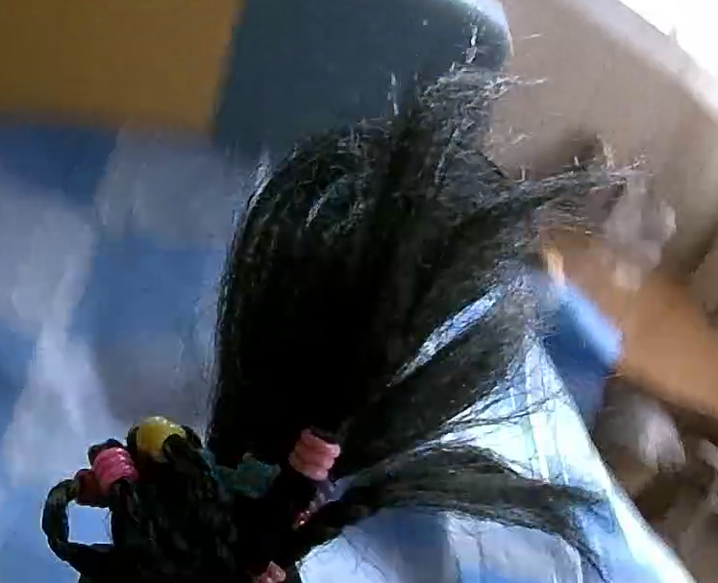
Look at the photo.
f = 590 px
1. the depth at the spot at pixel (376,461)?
98 millimeters
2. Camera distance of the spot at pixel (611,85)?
1146 millimeters
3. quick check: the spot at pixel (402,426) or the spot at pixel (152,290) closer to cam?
The spot at pixel (402,426)
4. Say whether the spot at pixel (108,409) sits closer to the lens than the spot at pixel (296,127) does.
Yep
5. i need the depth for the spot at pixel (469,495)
98 millimeters
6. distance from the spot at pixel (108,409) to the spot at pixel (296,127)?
459 millimeters
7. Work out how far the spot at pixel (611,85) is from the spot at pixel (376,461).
1283 millimeters
